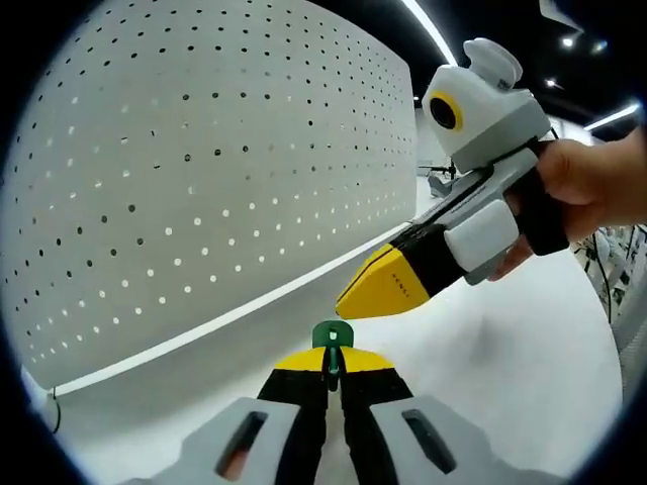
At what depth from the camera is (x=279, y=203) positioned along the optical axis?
19.8cm

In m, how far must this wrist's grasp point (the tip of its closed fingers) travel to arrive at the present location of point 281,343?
0.059

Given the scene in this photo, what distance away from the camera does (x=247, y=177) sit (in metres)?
0.169

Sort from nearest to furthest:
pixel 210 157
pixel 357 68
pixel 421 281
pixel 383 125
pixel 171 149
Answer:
pixel 421 281 < pixel 171 149 < pixel 210 157 < pixel 357 68 < pixel 383 125

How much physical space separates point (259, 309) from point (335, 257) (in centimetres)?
12.0

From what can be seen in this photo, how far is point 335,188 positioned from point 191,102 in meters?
0.182

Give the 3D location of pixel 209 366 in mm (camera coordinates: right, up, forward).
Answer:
(-95, -95, 131)

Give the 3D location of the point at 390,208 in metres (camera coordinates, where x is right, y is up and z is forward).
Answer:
(0.108, 0.067, 0.358)

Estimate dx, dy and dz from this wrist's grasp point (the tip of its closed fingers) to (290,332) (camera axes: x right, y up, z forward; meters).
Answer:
(-0.030, -0.023, 0.047)

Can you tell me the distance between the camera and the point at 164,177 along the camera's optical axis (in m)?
0.116

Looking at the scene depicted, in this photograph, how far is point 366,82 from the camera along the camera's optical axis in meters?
0.239

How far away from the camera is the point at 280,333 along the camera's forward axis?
6.72 inches

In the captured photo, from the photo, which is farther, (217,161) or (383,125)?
(383,125)

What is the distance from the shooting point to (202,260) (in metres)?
0.155

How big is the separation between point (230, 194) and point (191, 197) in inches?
1.37

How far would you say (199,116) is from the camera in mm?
120

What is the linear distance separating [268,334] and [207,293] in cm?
6.5

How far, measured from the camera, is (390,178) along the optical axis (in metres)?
0.337

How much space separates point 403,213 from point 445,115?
318mm

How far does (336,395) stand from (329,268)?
0.176m

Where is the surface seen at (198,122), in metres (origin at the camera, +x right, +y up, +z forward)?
(-0.101, 0.096, 0.121)

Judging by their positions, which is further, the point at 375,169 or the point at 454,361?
the point at 375,169

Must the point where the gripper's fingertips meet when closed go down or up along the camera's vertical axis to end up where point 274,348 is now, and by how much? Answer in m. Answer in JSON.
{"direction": "down", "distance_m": 0.031}

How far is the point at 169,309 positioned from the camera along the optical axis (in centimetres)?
13.7

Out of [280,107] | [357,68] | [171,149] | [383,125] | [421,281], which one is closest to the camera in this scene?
[421,281]

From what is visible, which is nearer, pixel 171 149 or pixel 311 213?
pixel 171 149

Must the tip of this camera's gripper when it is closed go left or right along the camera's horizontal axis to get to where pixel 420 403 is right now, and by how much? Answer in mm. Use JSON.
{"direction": "right", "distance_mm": 31}
